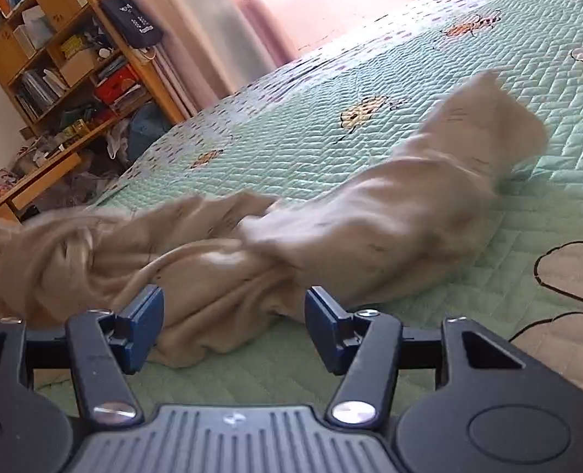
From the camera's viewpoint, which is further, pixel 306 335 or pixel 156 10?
pixel 156 10

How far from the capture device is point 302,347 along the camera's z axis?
0.745 ft

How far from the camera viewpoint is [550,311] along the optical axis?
15.3cm

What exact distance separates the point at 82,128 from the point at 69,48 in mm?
567

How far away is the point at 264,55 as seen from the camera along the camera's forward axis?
226.6 cm

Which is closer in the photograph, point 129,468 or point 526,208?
point 129,468

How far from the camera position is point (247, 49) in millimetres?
2264

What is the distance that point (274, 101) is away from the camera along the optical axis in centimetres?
102.9

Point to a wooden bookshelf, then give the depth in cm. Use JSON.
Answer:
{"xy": [60, 33], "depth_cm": 201.0}

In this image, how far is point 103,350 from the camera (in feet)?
0.245

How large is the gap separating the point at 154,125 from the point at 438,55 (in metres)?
2.091

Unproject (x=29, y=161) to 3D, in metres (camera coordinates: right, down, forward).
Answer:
(-1.583, -0.431, 2.093)

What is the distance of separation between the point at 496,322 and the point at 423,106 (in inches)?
12.65

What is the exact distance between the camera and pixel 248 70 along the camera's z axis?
232.1 centimetres

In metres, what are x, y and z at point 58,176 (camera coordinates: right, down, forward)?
(-1.181, -0.289, 1.825)

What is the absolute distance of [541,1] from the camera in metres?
0.520

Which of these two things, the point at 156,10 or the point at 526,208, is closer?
the point at 526,208

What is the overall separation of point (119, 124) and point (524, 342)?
2.586m
